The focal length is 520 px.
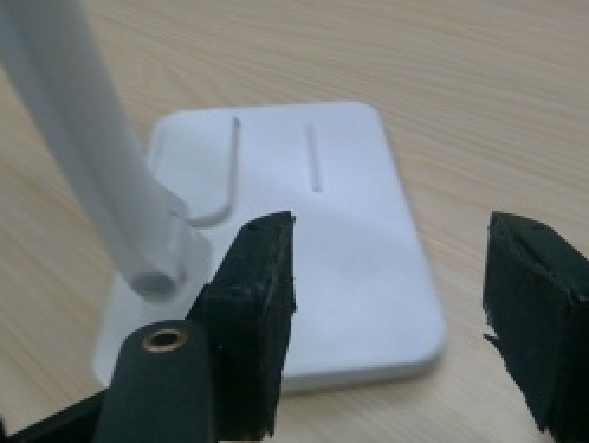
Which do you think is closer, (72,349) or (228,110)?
(72,349)

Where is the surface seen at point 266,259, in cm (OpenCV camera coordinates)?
(-0.4, 0.6, 8.4)

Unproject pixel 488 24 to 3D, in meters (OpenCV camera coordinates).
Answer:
(0.148, -0.150, 0.378)

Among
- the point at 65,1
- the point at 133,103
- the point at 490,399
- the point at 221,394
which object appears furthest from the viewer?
the point at 133,103

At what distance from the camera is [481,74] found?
1.065ft

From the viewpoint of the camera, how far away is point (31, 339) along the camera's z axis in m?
0.212

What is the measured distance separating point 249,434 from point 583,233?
0.196 meters

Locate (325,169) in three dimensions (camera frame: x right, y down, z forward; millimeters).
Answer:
(15, -25, 247)

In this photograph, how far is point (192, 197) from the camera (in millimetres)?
243

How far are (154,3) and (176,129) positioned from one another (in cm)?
24.3

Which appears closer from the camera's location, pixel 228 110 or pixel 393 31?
pixel 228 110

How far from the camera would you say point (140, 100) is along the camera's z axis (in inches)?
13.49

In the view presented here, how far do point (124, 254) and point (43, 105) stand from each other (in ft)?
0.165

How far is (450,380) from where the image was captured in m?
0.176

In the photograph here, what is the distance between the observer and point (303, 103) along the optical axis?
12.61 inches

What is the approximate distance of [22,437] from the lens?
0.065 meters

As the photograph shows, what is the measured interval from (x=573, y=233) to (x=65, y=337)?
21.7 centimetres

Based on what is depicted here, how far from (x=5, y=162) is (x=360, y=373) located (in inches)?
9.50

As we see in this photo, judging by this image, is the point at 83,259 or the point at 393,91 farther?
the point at 393,91

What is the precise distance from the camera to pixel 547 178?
24.5 cm

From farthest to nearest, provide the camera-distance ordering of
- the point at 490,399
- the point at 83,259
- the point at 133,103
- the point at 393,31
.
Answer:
1. the point at 393,31
2. the point at 133,103
3. the point at 83,259
4. the point at 490,399

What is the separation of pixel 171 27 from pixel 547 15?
0.300m

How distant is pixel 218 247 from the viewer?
0.714 ft
